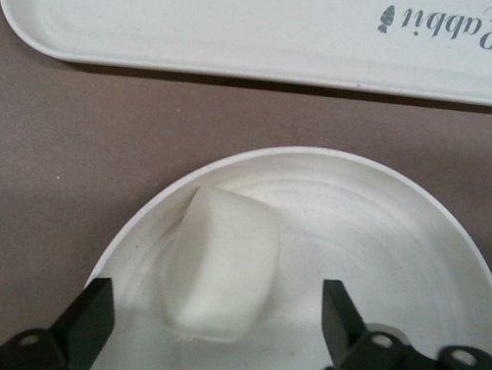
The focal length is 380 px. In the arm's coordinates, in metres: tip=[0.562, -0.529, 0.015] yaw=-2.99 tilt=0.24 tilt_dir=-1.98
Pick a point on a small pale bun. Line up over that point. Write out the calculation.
Small pale bun: at (221, 265)
Going straight down, the gripper lands at: (217, 304)
Error right in the image ≈ 0.001 m
Error up in the image ≈ 0.020 m
Image right, in the arm's axes = (cos(yaw), sin(yaw)) = (cos(-2.99), sin(-2.99)) = (-0.989, -0.151)
Image up, in the arm's axes = (-sin(yaw), cos(yaw)) = (0.151, -0.989)
Move = error right · image right + error up · image up = 0.001 · (-0.989, -0.151) + 0.020 · (0.151, -0.989) = (0.002, -0.020) m
New position = tip + move = (0.562, -0.529) + (0.002, -0.020) = (0.564, -0.549) m
Length of the move = √(0.002² + (-0.020)²) = 0.02010 m
Lined up already (within 0.02 m)? 0.02010 ≥ 0.02, so no
